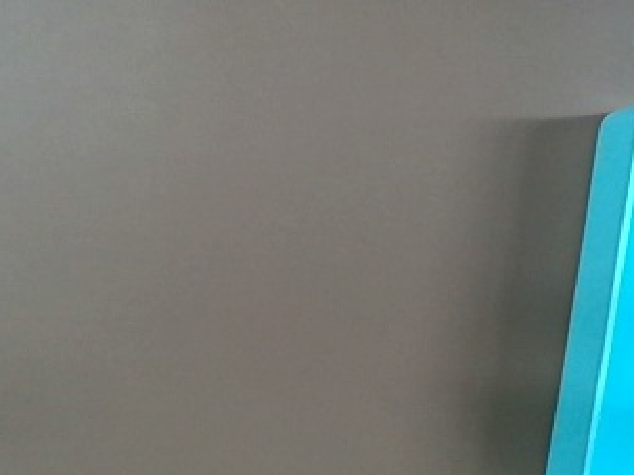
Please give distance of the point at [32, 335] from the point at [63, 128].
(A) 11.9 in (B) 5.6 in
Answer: (B) 5.6 in
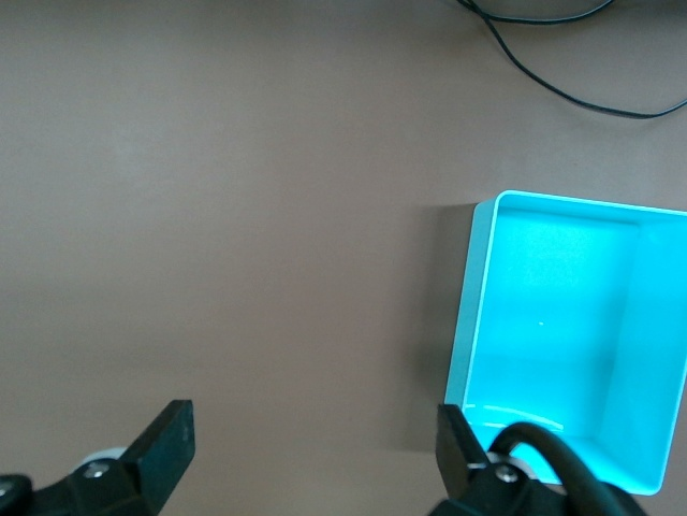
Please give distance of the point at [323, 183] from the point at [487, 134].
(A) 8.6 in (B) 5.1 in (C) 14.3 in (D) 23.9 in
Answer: (A) 8.6 in
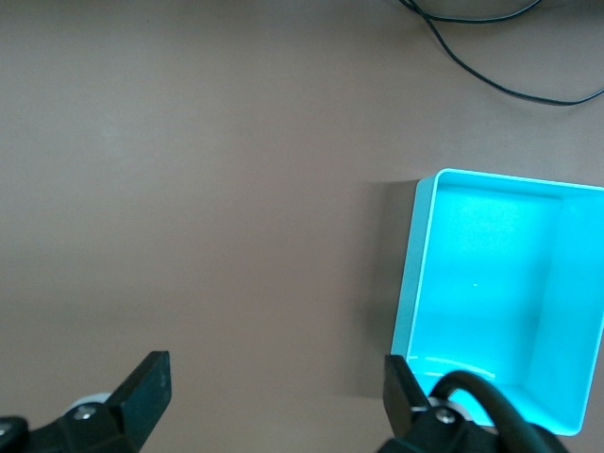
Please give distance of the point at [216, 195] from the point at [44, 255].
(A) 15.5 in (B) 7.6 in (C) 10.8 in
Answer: (C) 10.8 in
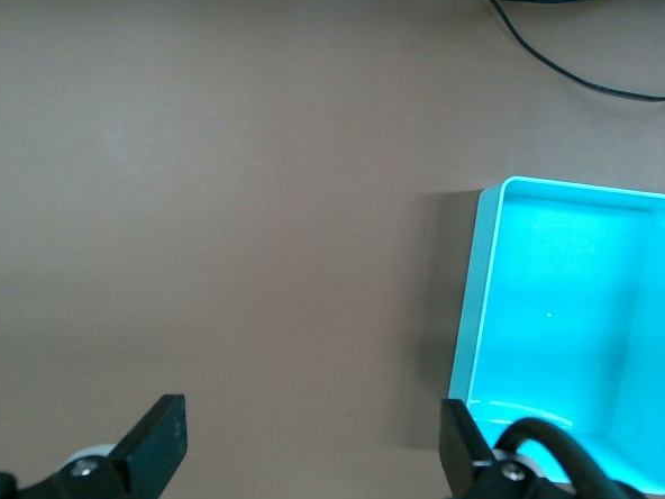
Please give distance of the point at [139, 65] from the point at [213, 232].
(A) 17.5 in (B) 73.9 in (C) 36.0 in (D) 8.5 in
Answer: (D) 8.5 in
